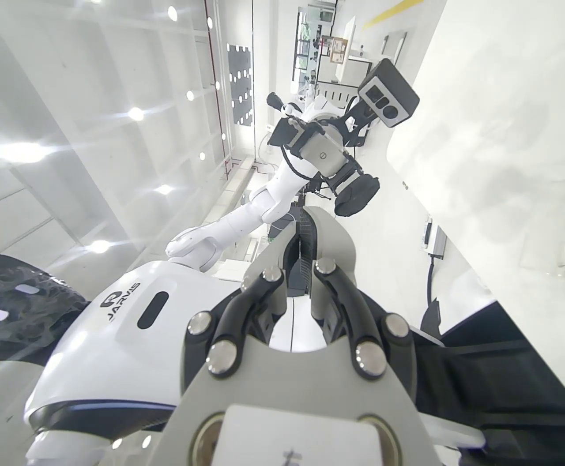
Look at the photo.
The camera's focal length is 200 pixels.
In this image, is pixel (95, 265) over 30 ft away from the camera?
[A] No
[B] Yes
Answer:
[A]
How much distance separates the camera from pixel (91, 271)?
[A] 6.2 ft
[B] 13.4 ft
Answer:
[B]
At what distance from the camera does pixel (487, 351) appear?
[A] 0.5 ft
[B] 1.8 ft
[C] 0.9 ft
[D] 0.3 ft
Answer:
[B]
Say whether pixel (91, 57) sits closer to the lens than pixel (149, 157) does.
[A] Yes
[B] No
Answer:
[A]
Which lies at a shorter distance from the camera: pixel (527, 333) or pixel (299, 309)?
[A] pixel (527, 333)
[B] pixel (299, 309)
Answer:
[A]
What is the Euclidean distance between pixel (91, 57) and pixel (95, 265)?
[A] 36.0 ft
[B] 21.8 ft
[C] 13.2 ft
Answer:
[C]
